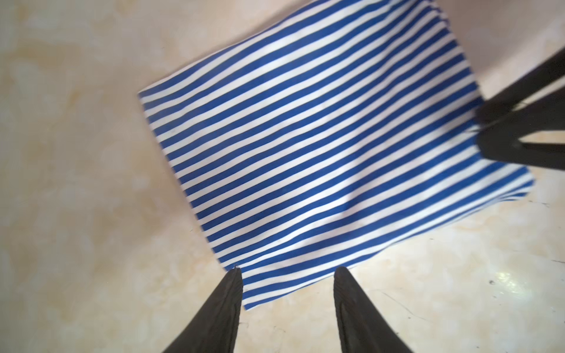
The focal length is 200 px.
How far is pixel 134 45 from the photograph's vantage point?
161mm

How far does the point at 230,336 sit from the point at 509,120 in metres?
0.159

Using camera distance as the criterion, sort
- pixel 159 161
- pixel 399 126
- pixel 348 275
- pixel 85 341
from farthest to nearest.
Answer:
pixel 85 341
pixel 159 161
pixel 399 126
pixel 348 275

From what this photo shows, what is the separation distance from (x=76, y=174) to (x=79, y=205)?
26 millimetres

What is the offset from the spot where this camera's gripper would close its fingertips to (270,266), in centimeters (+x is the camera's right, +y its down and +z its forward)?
(-1.2, 3.0, 8.3)

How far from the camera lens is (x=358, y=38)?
0.145m

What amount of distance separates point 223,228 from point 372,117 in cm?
14.9

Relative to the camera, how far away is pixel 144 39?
16.0 cm

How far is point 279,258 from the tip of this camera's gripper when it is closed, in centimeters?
8.4

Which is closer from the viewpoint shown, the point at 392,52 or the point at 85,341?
the point at 392,52

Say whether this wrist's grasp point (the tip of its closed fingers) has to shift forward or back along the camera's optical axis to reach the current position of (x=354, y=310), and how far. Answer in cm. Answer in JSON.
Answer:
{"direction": "back", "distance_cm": 2.5}

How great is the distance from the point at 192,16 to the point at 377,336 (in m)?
0.212

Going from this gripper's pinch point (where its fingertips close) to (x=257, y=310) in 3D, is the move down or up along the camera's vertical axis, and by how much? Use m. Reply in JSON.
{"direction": "down", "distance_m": 0.072}

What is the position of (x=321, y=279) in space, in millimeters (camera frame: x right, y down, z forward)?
(33, 91, 175)

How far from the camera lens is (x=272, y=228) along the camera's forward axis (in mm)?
170

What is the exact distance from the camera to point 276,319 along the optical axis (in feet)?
0.605

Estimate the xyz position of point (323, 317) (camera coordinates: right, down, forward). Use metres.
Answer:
(0.036, 0.128, 0.183)

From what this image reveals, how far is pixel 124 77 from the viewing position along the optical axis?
16.4cm

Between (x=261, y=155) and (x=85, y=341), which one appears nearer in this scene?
(x=261, y=155)

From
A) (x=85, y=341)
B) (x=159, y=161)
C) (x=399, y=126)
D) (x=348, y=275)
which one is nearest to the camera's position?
(x=348, y=275)

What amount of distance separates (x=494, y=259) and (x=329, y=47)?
0.716ft

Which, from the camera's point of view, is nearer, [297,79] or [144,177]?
[297,79]

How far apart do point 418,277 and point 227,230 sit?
0.174 m

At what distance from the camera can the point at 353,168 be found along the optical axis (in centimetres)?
15.4

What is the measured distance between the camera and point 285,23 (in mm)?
148

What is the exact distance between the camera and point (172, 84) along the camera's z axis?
162mm

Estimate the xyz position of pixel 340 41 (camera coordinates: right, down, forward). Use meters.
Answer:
(0.041, -0.089, 0.146)
